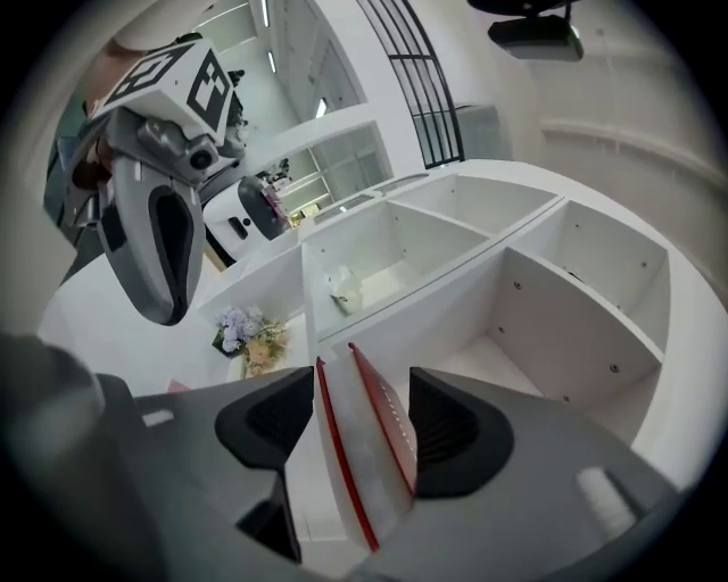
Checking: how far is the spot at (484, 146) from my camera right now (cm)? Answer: 254.2 centimeters
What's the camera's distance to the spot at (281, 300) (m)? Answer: 0.625 meters
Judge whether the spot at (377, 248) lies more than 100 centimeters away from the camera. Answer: no
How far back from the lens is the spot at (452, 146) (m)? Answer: 2.167 meters
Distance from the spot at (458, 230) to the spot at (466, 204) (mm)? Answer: 431 millimeters
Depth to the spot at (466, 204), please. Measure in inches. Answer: 23.4 inches
